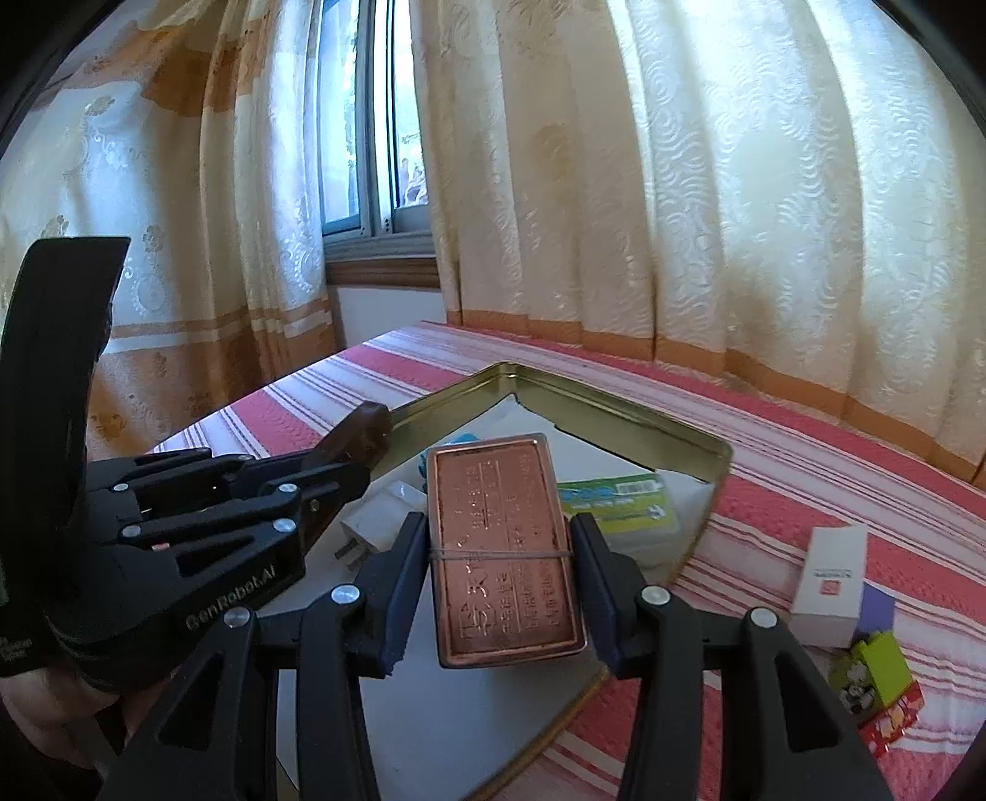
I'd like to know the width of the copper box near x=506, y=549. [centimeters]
4.0 cm
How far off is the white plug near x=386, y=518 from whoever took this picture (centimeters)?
20.0 cm
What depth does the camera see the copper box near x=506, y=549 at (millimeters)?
107 mm
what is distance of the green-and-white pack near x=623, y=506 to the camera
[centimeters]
19.0 cm
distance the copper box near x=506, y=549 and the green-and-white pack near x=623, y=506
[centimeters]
10.5 cm
